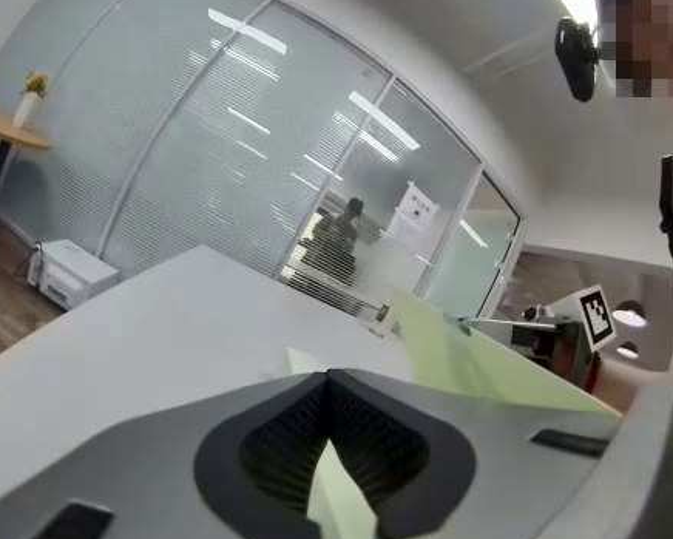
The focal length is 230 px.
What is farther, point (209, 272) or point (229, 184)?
point (229, 184)

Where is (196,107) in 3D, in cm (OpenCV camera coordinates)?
(-79.4, -94.3, 103.3)

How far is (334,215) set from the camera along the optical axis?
1.45 meters

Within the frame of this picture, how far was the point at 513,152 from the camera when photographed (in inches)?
75.40

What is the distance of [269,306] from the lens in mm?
588

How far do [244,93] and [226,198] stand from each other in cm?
65.5

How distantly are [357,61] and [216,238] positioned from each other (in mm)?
1524

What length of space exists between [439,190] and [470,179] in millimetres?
380

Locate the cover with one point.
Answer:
(479, 360)

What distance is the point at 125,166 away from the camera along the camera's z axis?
3.146ft

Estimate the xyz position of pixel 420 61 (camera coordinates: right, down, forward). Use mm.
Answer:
(700, -1623, 1410)

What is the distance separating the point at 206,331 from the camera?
1.011ft

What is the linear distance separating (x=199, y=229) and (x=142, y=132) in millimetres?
691

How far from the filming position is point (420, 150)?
61.41 inches

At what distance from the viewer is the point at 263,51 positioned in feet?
3.51

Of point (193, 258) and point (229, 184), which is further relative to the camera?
point (229, 184)

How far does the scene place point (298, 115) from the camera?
1241 millimetres

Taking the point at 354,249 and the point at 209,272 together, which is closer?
the point at 209,272
